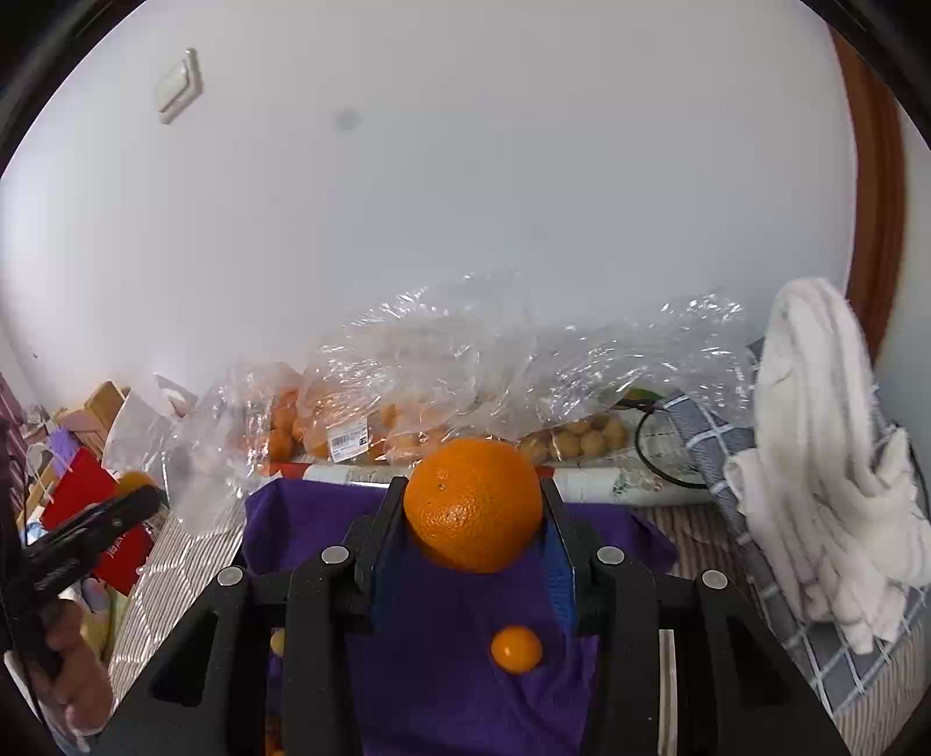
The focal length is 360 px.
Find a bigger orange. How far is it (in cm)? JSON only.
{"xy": [473, 505], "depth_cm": 9.1}
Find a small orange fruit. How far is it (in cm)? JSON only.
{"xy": [516, 649], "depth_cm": 17.6}
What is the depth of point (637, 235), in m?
0.287
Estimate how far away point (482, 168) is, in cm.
27.1
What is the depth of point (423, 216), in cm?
30.7
